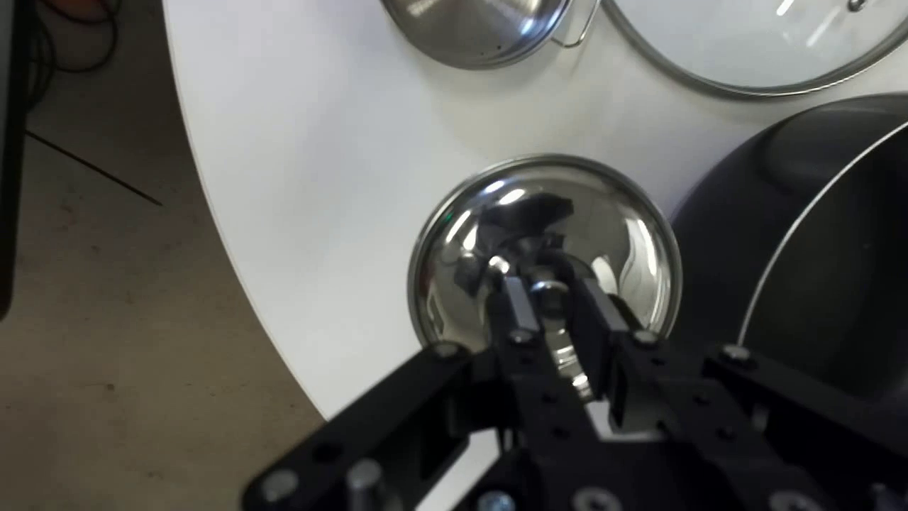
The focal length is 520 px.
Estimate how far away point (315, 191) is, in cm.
29.8
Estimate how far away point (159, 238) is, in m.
1.047
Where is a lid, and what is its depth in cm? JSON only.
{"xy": [550, 203], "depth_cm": 18.6}
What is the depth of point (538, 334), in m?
0.129
